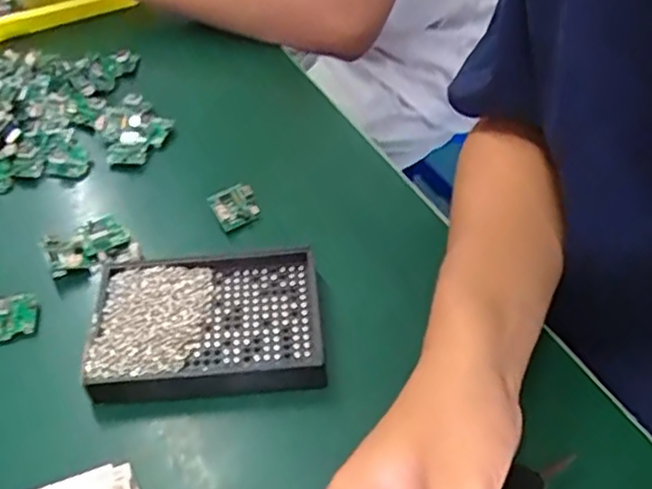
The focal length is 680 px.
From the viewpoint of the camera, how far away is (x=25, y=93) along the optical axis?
0.553m

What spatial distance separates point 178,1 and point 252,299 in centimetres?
39.4

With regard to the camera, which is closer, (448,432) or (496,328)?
(448,432)

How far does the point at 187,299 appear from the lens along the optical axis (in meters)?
0.418

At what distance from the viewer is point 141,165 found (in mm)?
529

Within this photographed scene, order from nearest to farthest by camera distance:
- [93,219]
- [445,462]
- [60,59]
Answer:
[445,462]
[93,219]
[60,59]

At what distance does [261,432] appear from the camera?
0.399m

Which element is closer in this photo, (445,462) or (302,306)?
(445,462)

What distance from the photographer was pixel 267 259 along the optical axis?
17.30 inches

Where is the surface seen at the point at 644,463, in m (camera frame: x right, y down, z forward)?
(0.158, 0.109, 0.347)

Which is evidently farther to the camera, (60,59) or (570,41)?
(60,59)

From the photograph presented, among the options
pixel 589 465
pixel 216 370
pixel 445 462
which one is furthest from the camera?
pixel 216 370

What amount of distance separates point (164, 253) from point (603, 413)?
11.56 inches

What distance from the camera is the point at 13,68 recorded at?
0.588 m

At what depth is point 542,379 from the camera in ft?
1.189

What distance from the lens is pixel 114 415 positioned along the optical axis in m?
0.390

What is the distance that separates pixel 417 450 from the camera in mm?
269

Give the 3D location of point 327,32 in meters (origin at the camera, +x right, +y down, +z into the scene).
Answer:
(0.001, -0.194, 0.620)

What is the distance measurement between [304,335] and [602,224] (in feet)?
0.581

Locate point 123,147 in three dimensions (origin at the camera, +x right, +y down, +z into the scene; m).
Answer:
(-0.162, -0.078, 0.534)

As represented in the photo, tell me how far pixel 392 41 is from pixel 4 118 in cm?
42.7

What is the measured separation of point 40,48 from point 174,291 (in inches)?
13.39

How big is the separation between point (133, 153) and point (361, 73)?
0.361 meters
